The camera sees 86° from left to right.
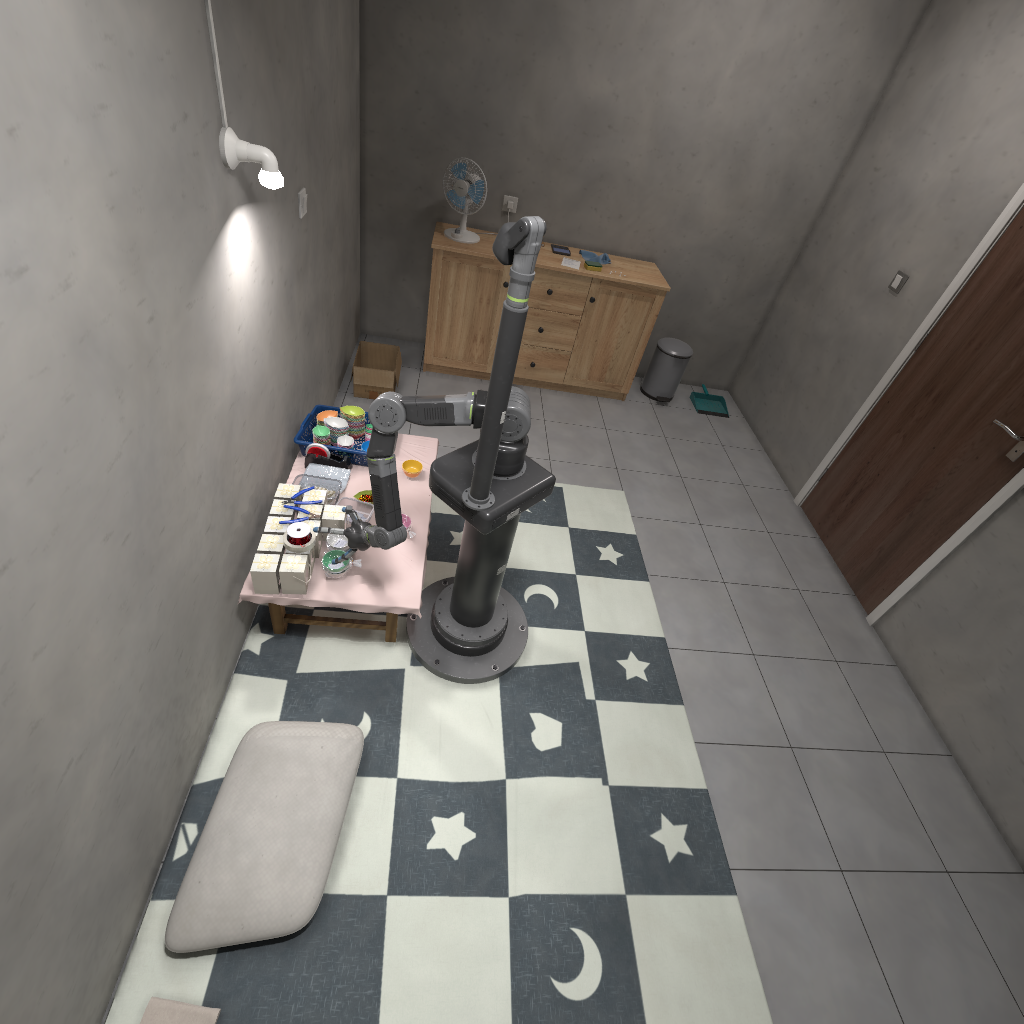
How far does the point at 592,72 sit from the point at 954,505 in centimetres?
273.0

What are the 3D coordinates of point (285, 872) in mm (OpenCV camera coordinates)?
(-583, 928, 1401)

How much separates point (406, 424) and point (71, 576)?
7.327 ft

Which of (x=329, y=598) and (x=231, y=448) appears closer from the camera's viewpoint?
(x=231, y=448)

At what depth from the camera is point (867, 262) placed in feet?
9.53

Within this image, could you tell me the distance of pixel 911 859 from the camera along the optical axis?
6.022 ft

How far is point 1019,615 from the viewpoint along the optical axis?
1980 millimetres

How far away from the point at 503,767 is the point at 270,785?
70.7cm

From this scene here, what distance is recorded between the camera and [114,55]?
0.91m

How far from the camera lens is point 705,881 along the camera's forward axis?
5.449 feet

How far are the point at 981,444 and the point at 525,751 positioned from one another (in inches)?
85.27

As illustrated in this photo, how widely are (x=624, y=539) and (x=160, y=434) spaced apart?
2045 mm

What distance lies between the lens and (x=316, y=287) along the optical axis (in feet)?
7.92

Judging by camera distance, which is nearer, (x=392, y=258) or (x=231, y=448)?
(x=231, y=448)

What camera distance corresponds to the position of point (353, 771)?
1646mm

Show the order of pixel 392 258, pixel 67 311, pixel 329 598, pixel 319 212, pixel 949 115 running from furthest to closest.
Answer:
pixel 392 258
pixel 949 115
pixel 319 212
pixel 329 598
pixel 67 311

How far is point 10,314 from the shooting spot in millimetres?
752

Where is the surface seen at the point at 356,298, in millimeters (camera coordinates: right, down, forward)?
(-987, -1356, 3455)

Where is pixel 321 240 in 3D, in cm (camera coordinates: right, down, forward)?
(-84.4, -120.2, 241.0)

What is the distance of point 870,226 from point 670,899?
330.8 centimetres

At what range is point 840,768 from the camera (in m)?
2.03

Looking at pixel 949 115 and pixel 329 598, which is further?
pixel 949 115

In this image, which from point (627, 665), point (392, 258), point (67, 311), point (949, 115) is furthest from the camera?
point (392, 258)
